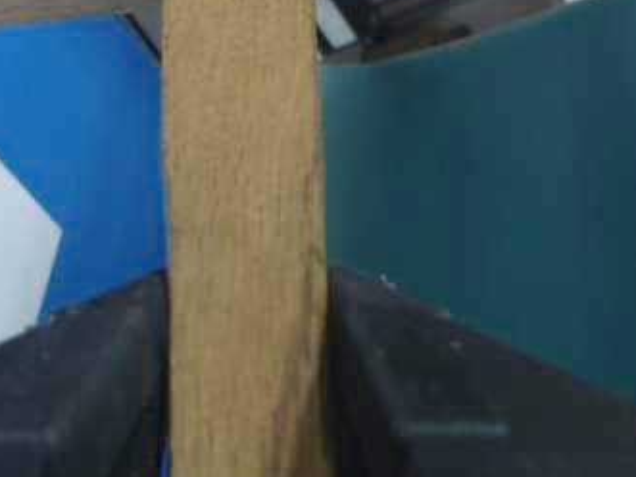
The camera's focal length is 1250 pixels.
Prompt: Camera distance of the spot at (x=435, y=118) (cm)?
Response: 62.7 cm

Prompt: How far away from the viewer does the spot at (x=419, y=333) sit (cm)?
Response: 10.4 cm

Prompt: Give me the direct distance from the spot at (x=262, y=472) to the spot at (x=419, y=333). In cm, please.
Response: 2.9 cm

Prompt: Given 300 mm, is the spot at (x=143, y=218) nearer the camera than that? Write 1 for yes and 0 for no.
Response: 0

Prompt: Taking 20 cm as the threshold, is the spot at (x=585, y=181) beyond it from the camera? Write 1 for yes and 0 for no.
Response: 1

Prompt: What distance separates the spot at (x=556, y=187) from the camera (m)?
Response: 0.547 m

